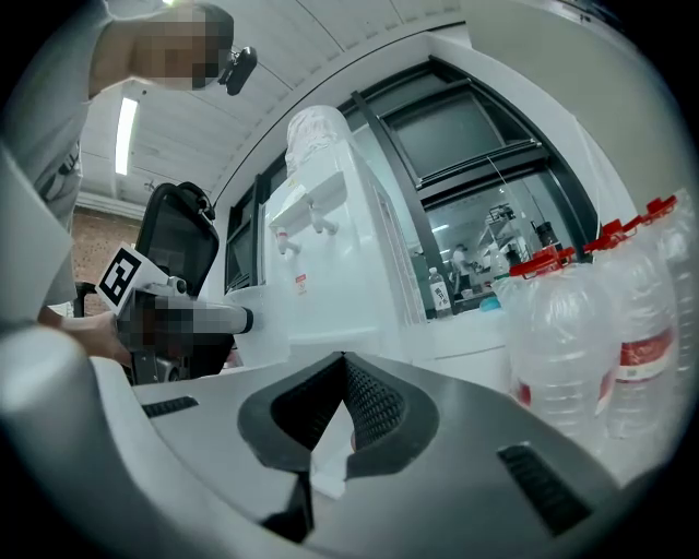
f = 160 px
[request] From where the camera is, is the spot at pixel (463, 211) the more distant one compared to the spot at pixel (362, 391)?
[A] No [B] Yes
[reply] [B] Yes
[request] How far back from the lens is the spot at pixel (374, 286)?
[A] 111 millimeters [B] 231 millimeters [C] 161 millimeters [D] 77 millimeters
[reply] [B] 231 millimeters
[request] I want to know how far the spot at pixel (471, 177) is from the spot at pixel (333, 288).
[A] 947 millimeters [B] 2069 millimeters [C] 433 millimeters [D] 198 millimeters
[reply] [A] 947 millimeters
